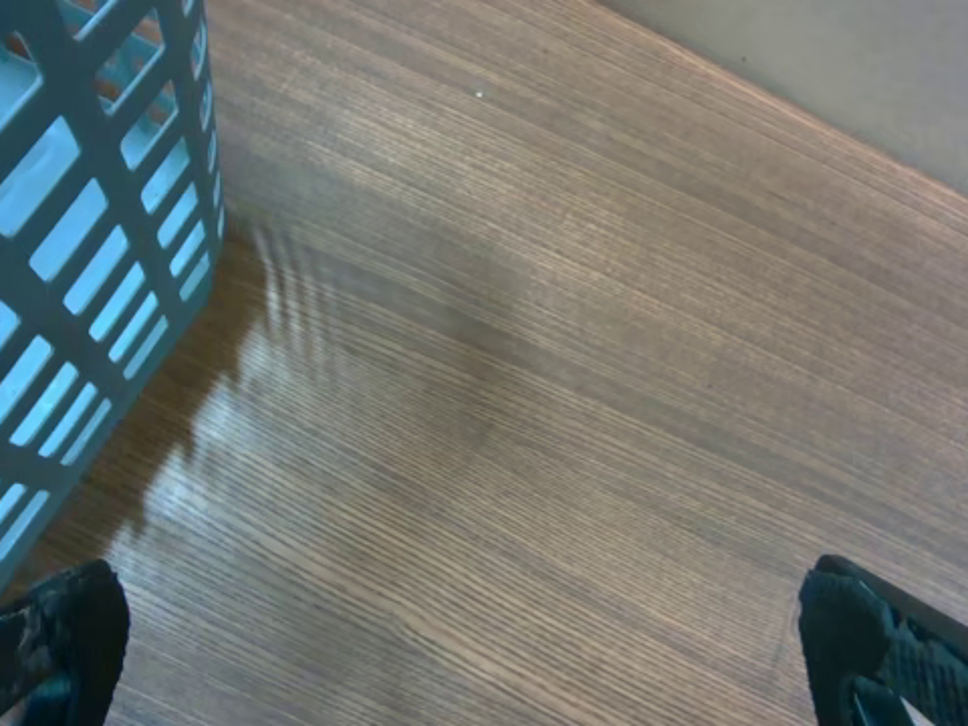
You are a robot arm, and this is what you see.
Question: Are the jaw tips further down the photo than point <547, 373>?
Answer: Yes.

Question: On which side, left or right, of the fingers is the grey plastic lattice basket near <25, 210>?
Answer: In this image, the grey plastic lattice basket near <25, 210> sits on the gripper's left.

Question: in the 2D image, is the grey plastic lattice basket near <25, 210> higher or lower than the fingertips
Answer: In the 2D image, the grey plastic lattice basket near <25, 210> appears higher than the fingertips.

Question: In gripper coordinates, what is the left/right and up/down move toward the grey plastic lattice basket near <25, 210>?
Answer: To center the grey plastic lattice basket near <25, 210> on the tool axis, the gripper moves 3.9 inches left and 1.5 inches up.

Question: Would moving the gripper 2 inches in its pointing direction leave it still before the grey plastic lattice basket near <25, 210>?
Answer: Yes

